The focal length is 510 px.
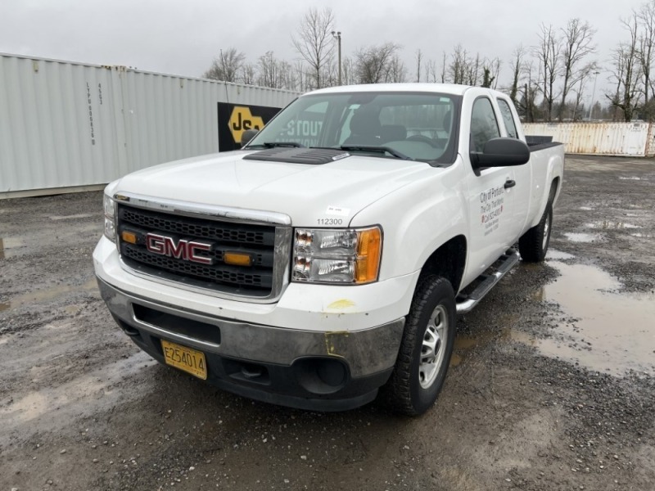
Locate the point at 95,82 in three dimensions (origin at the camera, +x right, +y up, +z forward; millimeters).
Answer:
(-5245, 3691, 11445)

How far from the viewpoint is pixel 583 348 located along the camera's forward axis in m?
3.85

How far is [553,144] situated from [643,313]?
2.24m

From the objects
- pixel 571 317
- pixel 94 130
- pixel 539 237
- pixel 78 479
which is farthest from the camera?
pixel 94 130

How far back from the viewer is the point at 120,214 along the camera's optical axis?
2771 millimetres

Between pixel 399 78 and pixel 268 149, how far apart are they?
4245 cm

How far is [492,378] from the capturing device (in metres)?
3.37

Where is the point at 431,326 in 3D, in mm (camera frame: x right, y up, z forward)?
(583, -459, 2852)

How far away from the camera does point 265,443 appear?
2650 mm

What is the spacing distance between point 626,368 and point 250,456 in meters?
2.66

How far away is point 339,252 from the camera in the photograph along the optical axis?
7.11 feet

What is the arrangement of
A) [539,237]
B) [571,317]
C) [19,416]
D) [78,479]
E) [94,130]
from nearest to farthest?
[78,479], [19,416], [571,317], [539,237], [94,130]

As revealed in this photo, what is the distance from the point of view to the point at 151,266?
8.63 feet

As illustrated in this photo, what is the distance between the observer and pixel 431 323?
2.84 m

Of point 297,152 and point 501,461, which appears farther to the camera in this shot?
point 297,152

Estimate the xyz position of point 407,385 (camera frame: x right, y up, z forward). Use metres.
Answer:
(0.41, -0.71, 2.57)

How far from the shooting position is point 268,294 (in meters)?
2.24

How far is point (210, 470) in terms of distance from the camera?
2.44 m

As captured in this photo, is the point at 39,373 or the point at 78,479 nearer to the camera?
the point at 78,479

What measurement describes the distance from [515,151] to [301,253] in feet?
5.49

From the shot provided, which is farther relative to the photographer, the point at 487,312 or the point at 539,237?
the point at 539,237

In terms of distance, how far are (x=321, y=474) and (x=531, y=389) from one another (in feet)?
5.13

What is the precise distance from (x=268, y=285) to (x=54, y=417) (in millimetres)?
1616
